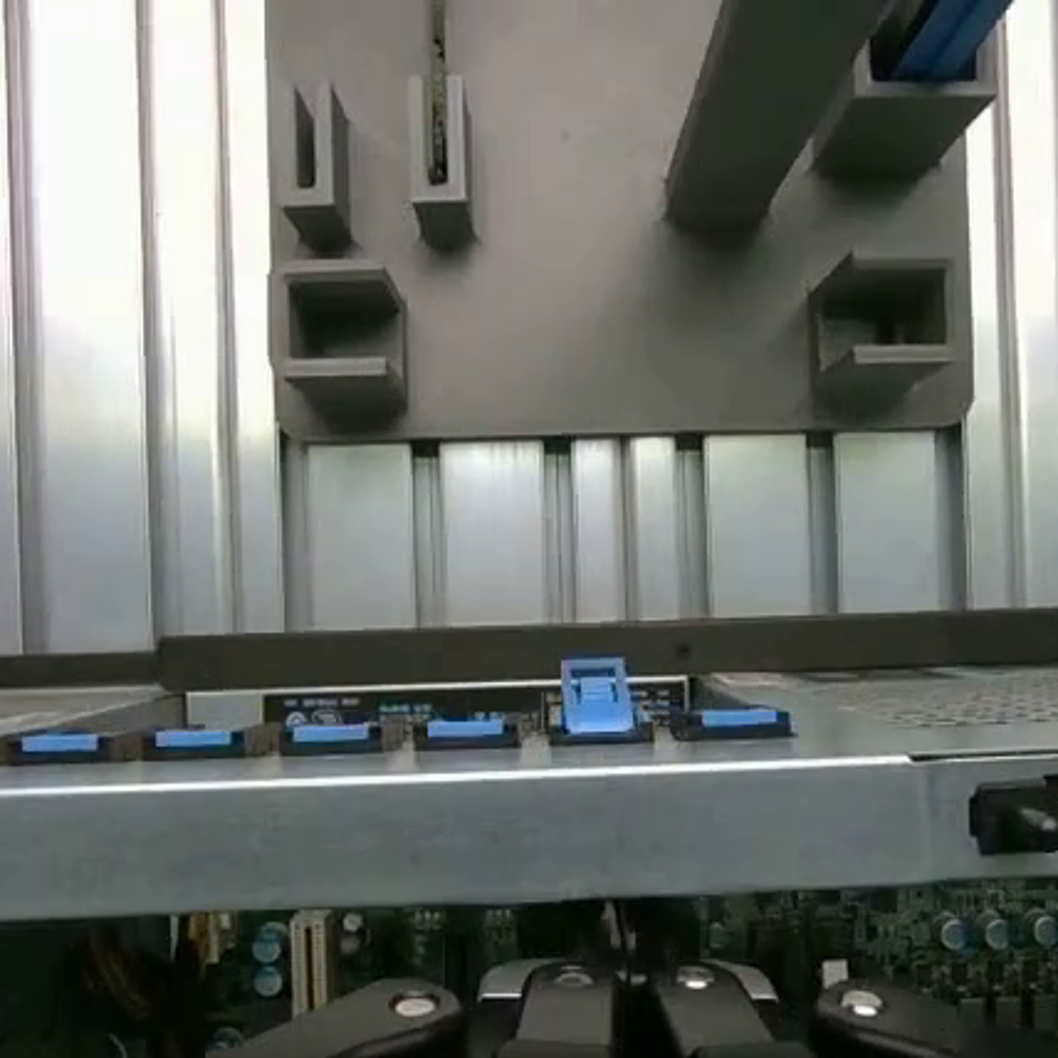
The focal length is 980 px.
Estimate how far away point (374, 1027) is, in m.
0.096
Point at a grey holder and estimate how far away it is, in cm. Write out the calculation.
Position in the image: (883, 310)
Opposite edges: (809, 336), (947, 336)
Size in the image = 947 - 809 = 138 px
Real size ~ 4.1 cm
Depth = focal length * real size / size in the image = 980 * 4.1 / 138 = 29.1 cm
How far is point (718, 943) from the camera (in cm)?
27.7
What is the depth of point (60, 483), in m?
0.294
